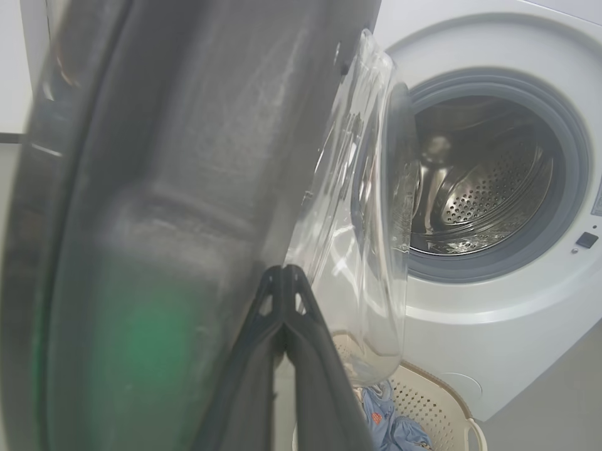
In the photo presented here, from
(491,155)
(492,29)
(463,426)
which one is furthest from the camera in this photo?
(463,426)

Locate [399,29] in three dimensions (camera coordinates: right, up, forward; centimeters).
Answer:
(12.8, 25.3, 40.8)

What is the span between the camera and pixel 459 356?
580 mm

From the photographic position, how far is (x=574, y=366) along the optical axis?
33.16 inches

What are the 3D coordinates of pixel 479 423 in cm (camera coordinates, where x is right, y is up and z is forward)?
(37.9, -42.0, 63.0)

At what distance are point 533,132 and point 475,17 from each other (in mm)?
171

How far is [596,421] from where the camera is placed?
2.303 ft

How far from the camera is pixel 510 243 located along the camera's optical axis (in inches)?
19.81

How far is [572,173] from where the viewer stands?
16.83 inches

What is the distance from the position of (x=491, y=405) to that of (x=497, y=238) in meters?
0.368

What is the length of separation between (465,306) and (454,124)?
0.318 meters

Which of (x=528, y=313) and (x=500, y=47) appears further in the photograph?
(x=528, y=313)

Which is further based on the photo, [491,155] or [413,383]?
[413,383]

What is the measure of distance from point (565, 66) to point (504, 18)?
94mm

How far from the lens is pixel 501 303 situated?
0.531 m

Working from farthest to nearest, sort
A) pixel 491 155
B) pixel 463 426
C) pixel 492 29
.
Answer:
pixel 463 426 → pixel 491 155 → pixel 492 29

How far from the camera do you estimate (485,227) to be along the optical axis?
20.18 inches

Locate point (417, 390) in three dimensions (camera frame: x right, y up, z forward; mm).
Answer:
(220, -312, 569)

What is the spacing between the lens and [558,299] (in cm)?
49.2

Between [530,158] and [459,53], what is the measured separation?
0.179m

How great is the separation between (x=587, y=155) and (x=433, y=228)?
0.732ft

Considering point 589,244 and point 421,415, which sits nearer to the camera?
point 589,244

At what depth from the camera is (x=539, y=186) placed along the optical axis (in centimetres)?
45.7
